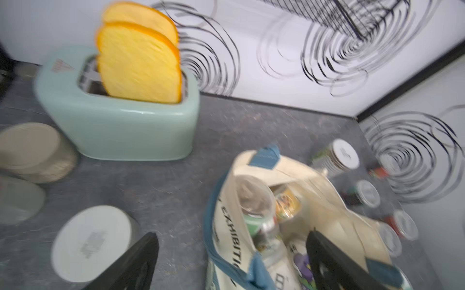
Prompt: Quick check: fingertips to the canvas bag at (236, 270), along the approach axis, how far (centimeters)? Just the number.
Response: 3.8

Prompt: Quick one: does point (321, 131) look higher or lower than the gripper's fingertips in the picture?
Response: higher

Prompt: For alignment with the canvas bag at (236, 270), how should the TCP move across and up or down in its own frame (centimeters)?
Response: 0.6 right, 10.2 down

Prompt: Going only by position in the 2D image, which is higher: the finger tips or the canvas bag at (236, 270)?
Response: the finger tips

